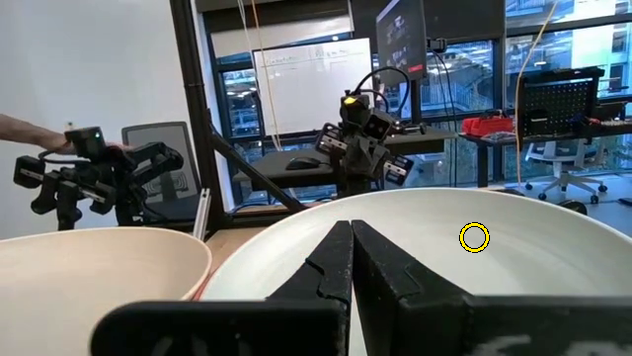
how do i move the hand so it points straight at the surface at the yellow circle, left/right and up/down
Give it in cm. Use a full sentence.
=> Depth aside, aligning with the surface at the yellow circle needs a move of 8.2 cm to the right and 4.7 cm down.
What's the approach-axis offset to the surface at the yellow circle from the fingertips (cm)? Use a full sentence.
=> In the gripper's forward direction, the gap from the tips to the surface at the yellow circle measures 7.5 cm.
